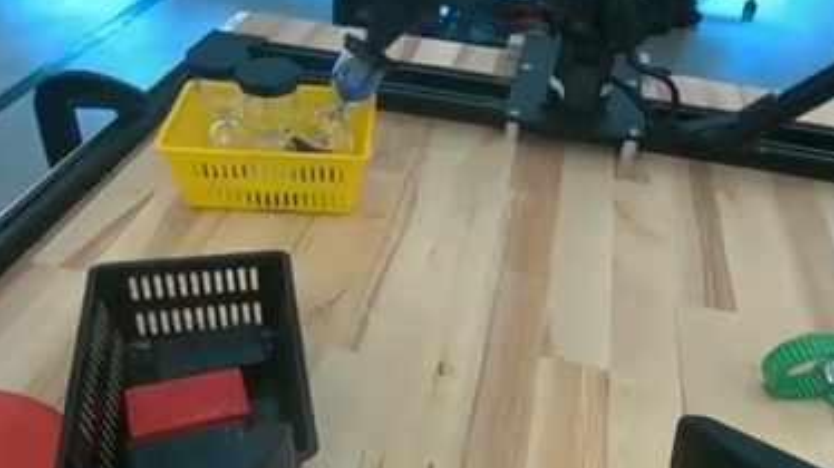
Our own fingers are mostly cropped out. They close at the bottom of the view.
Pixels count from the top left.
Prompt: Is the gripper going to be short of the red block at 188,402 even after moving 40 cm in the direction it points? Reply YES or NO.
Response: NO

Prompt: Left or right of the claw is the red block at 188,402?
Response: Compared with the jaws, the red block at 188,402 is off to the left.

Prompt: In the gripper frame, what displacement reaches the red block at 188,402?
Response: In the end effector's own frame, reaching the red block at 188,402 takes a move of 13.8 cm left, 11.6 cm down and 25.1 cm forward.

